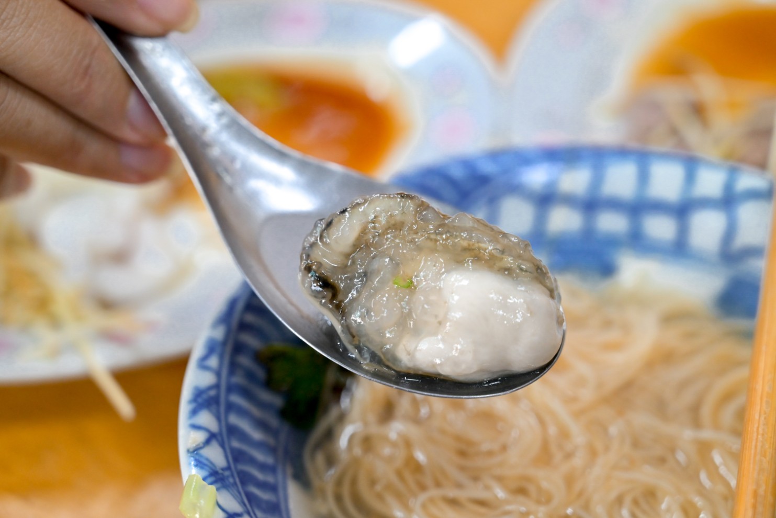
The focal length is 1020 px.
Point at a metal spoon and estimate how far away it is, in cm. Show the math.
Position in the image: (267, 202)
Endpoints: (92, 20), (449, 396)
Apparent size = √((449 - 92)² + (396 - 20)²) = 518 px
Physical size ≈ 9.7 cm
Distance from the camera = focal length · physical size / apparent size = 1020 · 9.7 / 518 = 19.1 cm
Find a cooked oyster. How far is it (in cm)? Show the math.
Position in the image: (433, 289)
Endpoints: (305, 245), (561, 334)
Apparent size = √((561 - 305)² + (334 - 245)²) = 271 px
Physical size ≈ 4.4 cm
Distance from the camera = focal length · physical size / apparent size = 1020 · 4.4 / 271 = 16.6 cm
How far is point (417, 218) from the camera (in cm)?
17.1
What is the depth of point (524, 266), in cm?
16.8
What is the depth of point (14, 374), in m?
0.23
